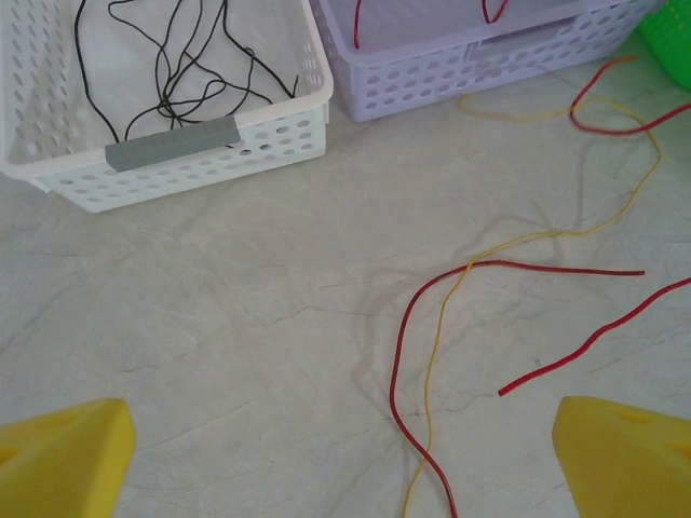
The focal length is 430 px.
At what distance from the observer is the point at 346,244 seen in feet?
1.042

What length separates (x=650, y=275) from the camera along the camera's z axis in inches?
11.96

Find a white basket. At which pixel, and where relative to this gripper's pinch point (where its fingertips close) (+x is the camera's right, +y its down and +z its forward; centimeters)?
[271, 141], offset (-4.8, -11.8, 20.2)

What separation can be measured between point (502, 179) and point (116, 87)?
13.12 inches

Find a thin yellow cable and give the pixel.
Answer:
(437, 345)

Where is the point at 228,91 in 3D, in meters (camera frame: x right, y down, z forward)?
(-0.094, -0.143, 0.357)

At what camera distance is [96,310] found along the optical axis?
1.010 ft

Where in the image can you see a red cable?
(402, 336)

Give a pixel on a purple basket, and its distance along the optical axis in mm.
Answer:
(454, 65), 303 mm

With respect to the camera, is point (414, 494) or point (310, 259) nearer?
point (414, 494)

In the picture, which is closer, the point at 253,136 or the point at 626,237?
the point at 253,136

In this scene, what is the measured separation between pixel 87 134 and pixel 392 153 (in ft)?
0.826

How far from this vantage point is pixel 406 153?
339mm

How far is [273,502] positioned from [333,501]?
3.8 centimetres

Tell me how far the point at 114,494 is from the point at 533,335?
275mm

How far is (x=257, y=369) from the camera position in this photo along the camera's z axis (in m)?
0.292

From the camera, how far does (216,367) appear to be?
293 mm

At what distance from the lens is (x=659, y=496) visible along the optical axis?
0.065 meters

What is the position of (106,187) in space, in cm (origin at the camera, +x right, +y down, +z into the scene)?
(-16.1, -5.1, 29.1)

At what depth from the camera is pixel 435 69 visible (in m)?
0.301

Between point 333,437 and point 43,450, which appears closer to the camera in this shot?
point 43,450
